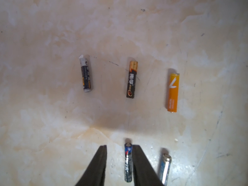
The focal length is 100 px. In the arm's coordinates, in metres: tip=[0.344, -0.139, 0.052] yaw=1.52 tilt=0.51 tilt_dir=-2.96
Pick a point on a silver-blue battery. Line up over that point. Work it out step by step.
Silver-blue battery: at (165, 167)
Where the gripper would land: (123, 132)
Error right in the image ≈ 0.051 m
Error up in the image ≈ -0.033 m
Image right, in the arm's axes = (cos(yaw), sin(yaw)) = (cos(1.52), sin(1.52)) = (0.051, 0.999)
Image up, in the arm's axes = (-sin(yaw), cos(yaw)) = (-0.999, 0.051)
Move = error right × image right + error up × image up = 0.051 × (0.051, 0.999) + (-0.033) × (-0.999, 0.051) = (0.036, 0.049) m
Target = tip + move = (0.344, -0.139) + (0.036, 0.049) = (0.380, -0.090) m
Distance to move = √(0.036² + 0.049²) = 0.061 m
Lined up to begin with (within 0.02 m)? 0.061 ≥ 0.02, so no
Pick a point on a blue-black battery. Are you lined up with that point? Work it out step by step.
Blue-black battery: at (128, 162)
Where the gripper would land: (123, 132)
Error right in the image ≈ 0.008 m
Error up in the image ≈ -0.033 m
Image right, in the arm's axes = (cos(yaw), sin(yaw)) = (cos(1.52), sin(1.52)) = (0.051, 0.999)
Image up, in the arm's axes = (-sin(yaw), cos(yaw)) = (-0.999, 0.051)
Move = error right × image right + error up × image up = 0.008 × (0.051, 0.999) + (-0.033) × (-0.999, 0.051) = (0.033, 0.006) m
Target = tip + move = (0.344, -0.139) + (0.033, 0.006) = (0.377, -0.133) m
Distance to move = √(0.033² + 0.006²) = 0.034 m
Lined up (within 0.02 m)? 0.034 ≥ 0.02, so no
